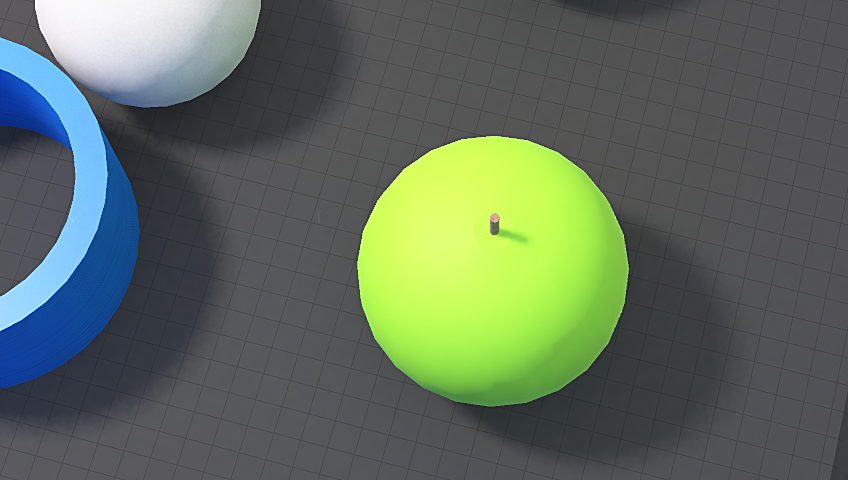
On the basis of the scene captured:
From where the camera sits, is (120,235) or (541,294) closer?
(541,294)

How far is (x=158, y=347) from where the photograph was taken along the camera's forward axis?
0.501 m

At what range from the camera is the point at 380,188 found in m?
0.515

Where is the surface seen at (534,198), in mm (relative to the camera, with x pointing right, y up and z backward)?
(29, 11, -442)

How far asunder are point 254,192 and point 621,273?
0.407 ft

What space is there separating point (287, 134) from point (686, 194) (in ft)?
0.406

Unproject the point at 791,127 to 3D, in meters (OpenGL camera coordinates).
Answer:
(0.113, 0.035, -0.518)

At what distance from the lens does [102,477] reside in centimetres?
48.9

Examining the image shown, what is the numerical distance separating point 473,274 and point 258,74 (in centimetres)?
12.9

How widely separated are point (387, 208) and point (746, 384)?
0.401ft

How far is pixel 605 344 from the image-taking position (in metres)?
0.463

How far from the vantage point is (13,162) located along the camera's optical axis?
0.521 metres

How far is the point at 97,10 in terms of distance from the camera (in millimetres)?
471

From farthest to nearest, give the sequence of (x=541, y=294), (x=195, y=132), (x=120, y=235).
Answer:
(x=195, y=132), (x=120, y=235), (x=541, y=294)

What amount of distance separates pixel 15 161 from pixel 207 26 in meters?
0.086

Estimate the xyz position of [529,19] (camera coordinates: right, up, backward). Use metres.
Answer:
(0.033, 0.070, -0.532)

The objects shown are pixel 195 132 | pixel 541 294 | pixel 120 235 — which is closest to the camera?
pixel 541 294

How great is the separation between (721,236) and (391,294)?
11.7 cm

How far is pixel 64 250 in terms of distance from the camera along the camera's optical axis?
1.511 ft

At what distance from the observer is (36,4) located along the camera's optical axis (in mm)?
490

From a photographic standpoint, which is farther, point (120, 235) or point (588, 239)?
point (120, 235)

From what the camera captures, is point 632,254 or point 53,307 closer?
point 53,307

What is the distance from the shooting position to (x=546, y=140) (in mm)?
519
